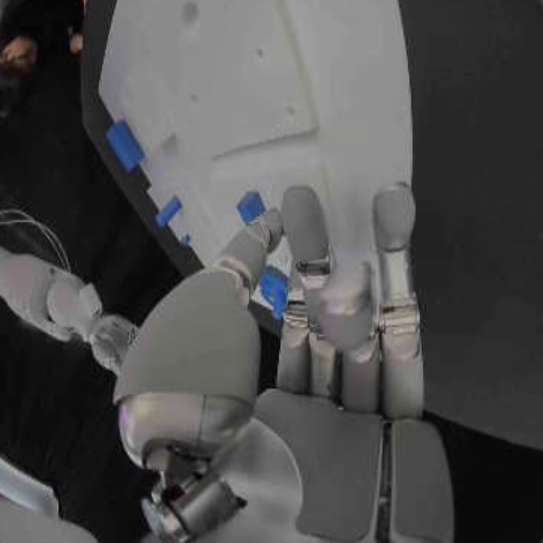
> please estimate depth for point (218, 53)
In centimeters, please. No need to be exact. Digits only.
9
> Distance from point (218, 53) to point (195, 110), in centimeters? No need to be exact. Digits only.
5
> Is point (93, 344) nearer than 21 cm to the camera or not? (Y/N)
N.
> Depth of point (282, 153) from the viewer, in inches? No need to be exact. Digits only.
5
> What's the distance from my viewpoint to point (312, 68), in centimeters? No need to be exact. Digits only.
8
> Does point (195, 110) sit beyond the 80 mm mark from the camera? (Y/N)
Y.
